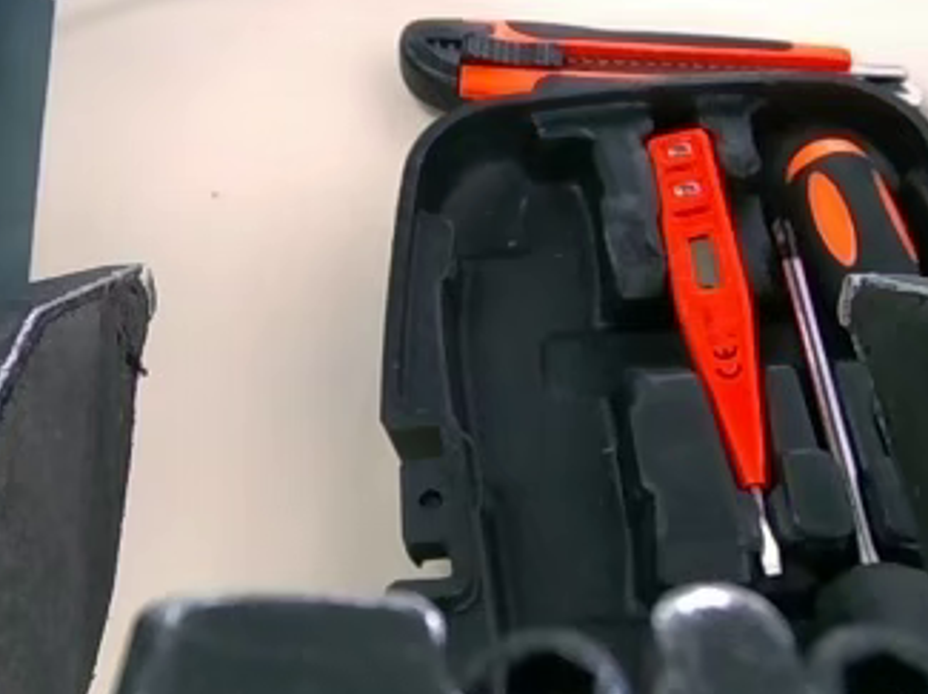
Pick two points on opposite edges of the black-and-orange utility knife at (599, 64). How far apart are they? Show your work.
Physical size ≈ 13.8 cm
Opposite edges: (401, 64), (863, 64)
Apparent size = 863 - 401 = 462 px
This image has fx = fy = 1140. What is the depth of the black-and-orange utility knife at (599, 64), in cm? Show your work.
Distance from the camera = focal length · physical size / apparent size = 1140 · 13.8 / 462 = 34.1 cm
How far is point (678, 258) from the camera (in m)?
0.28
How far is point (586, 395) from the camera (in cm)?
27.3
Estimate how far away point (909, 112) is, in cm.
29.5
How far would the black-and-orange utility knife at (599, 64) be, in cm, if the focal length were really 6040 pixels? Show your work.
Distance from the camera = focal length · physical size / apparent size = 6040 · 13.8 / 462 = 180.4 cm
